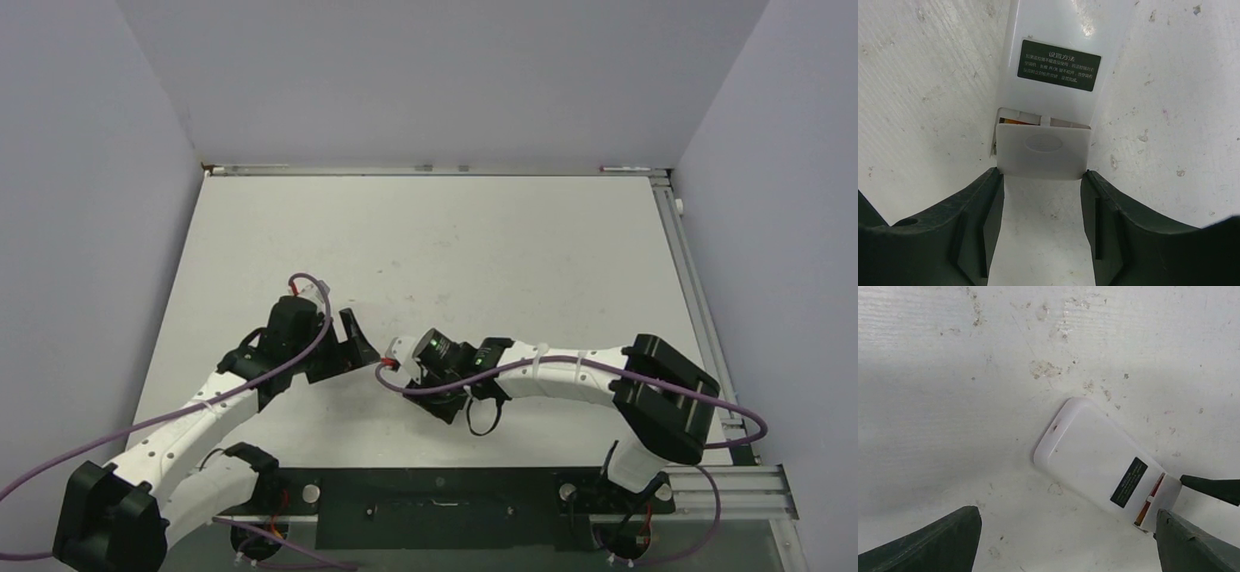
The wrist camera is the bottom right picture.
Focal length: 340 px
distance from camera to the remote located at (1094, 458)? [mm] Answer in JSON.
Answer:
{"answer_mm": 233}
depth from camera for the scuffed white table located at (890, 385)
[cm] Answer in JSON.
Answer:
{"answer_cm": 16.6}
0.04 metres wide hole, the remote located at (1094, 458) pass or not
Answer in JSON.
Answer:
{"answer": false}
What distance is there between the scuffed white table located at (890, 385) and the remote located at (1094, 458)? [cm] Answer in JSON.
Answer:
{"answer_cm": 12.8}
